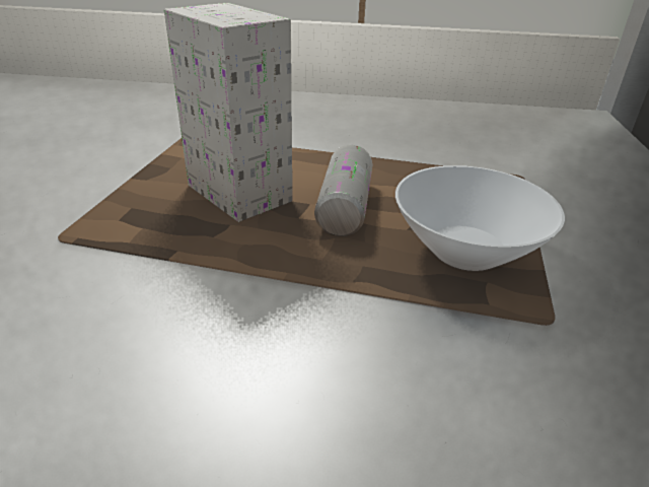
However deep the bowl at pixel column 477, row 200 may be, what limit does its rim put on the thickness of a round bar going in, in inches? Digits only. 6
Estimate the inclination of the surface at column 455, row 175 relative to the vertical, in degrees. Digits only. 28
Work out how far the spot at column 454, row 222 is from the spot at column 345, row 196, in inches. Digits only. 5
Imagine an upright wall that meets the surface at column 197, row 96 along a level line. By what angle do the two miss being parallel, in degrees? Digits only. 0
